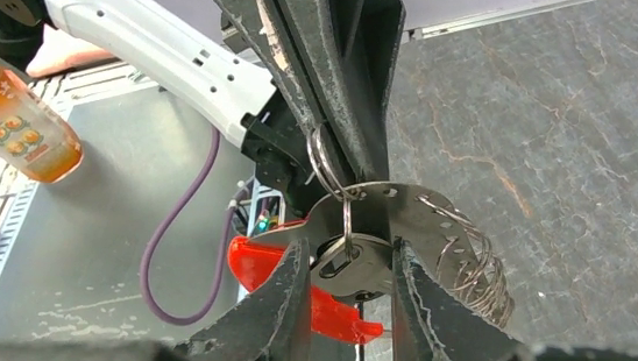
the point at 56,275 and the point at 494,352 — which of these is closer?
the point at 494,352

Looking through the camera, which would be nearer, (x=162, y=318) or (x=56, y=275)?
(x=162, y=318)

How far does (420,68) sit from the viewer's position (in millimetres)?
628

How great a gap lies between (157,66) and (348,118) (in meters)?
0.34

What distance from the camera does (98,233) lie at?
64.1 centimetres

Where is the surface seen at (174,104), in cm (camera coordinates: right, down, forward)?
(-20.6, -10.9, 74.4)

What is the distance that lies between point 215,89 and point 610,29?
17.91 inches

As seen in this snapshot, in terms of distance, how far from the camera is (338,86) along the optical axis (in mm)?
134

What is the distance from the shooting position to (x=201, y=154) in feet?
2.17

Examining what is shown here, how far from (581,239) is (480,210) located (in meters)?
0.10

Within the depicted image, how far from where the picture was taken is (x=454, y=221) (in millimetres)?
151

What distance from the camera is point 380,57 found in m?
0.17

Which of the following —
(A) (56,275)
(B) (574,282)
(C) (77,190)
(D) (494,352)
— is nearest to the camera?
(D) (494,352)

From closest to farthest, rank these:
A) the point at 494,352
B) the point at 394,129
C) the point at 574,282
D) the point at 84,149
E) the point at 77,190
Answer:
1. the point at 494,352
2. the point at 574,282
3. the point at 394,129
4. the point at 77,190
5. the point at 84,149

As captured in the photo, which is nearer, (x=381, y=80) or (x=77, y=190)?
(x=381, y=80)

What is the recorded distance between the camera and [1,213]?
28.55 inches

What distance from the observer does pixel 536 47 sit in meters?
0.58

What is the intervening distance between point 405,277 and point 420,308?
0.063 feet

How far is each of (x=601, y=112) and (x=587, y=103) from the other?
0.76 inches

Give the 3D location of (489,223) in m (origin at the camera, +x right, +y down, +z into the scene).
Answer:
(0.166, 0.041, 0.475)

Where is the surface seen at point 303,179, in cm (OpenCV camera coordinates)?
(-1.3, 0.0, 46.7)

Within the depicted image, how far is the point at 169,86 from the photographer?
455 mm

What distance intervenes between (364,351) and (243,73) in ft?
0.88
